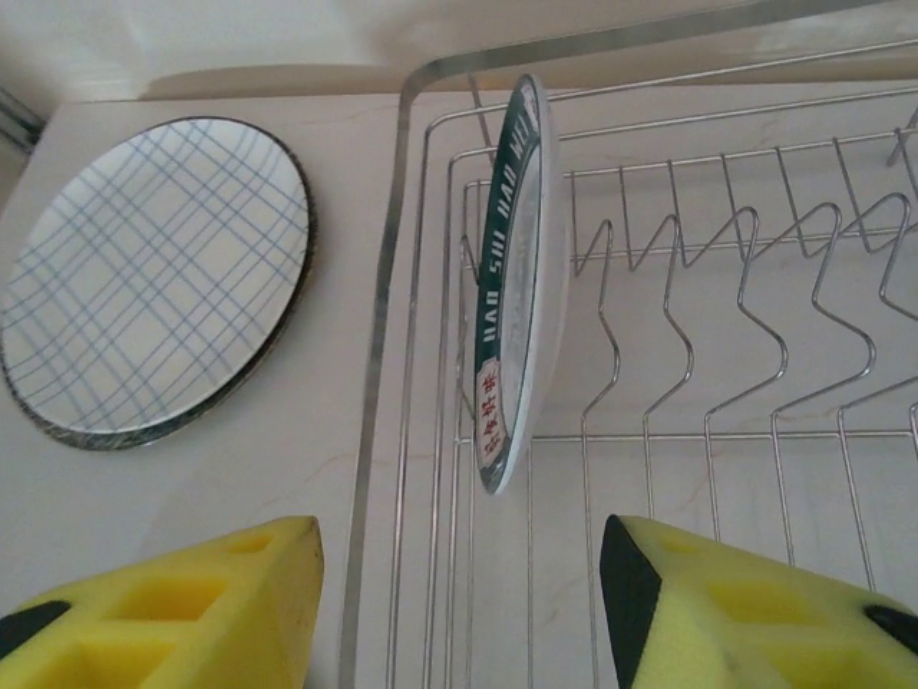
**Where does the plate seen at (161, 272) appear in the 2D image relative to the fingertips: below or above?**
above

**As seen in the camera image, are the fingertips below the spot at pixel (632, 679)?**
no

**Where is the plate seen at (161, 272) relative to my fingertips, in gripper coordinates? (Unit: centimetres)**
left: 22.1, then down: 6.5, then forward: 32.0

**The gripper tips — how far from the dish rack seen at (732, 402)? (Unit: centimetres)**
24.3

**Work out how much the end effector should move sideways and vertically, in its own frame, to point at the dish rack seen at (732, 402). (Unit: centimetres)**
right: 14.0, then down: 8.6

